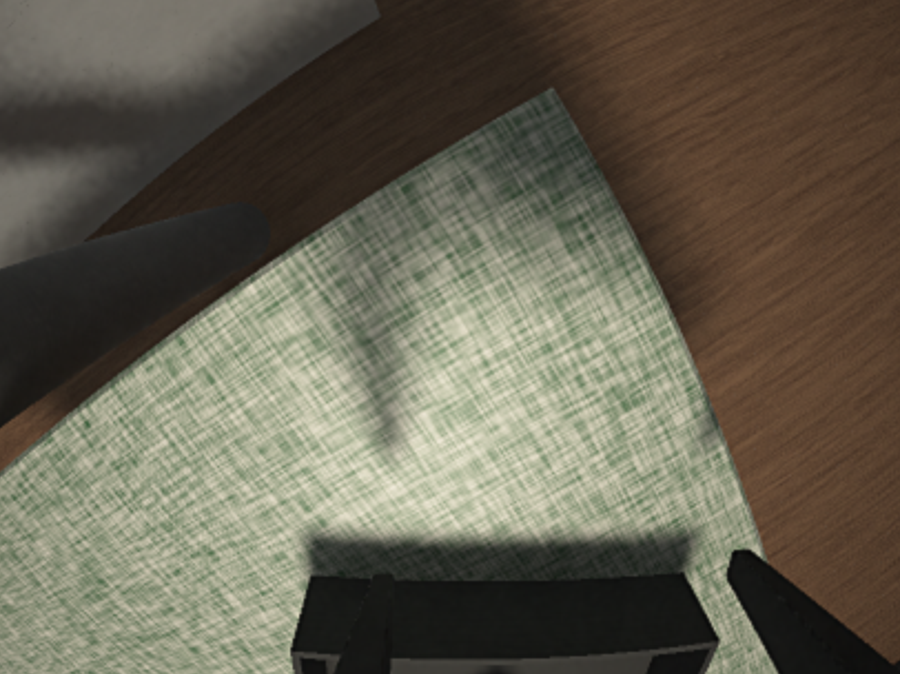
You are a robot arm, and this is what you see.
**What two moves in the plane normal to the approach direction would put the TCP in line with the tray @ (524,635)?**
left by 0.8 cm, down by 3.4 cm

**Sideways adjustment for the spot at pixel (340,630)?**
left by 6.8 cm

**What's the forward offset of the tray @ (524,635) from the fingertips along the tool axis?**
approximately 1.4 cm

